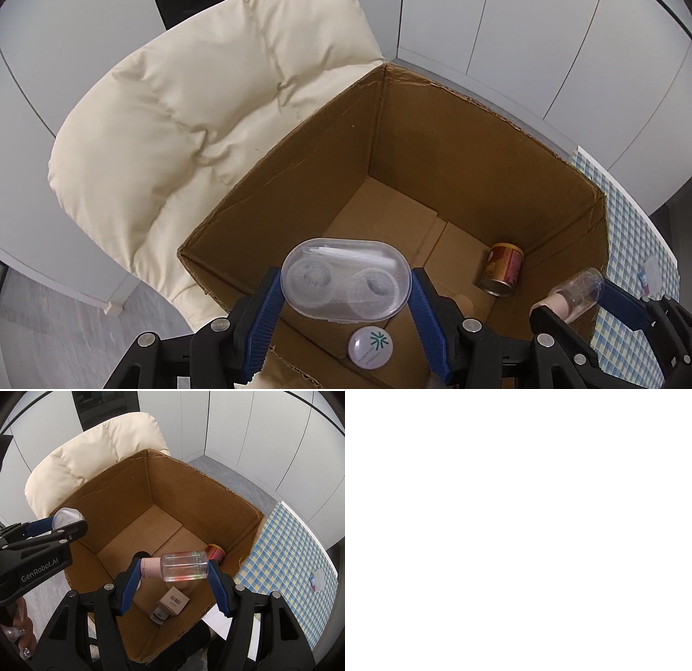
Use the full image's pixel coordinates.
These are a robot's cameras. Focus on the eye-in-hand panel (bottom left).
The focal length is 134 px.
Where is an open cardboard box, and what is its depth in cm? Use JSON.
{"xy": [194, 494], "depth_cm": 27.6}
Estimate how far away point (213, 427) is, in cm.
101.0
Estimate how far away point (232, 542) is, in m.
0.285
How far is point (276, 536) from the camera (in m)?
0.338
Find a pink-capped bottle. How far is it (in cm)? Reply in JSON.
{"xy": [179, 567], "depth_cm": 10.8}
